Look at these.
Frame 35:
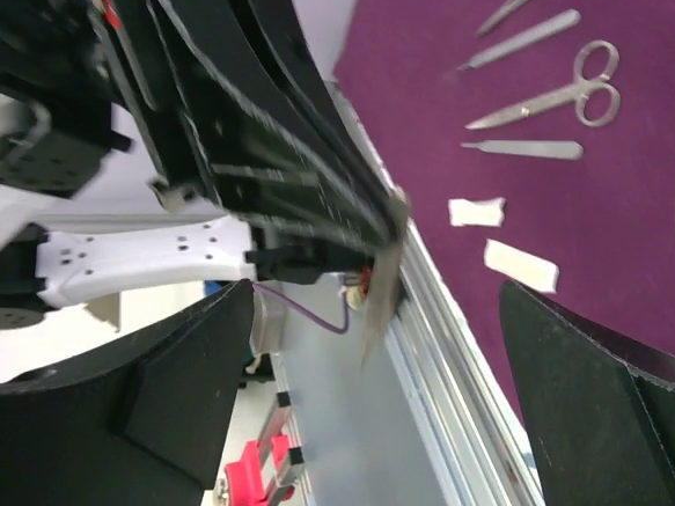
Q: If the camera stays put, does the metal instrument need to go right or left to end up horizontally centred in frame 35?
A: Left
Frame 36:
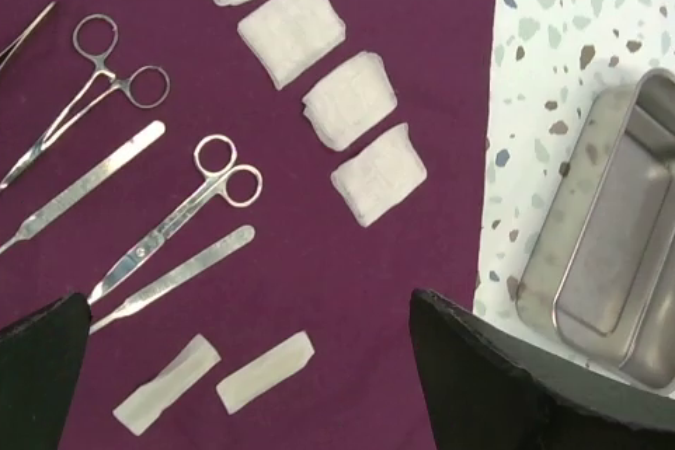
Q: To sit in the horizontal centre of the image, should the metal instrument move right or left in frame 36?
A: Right
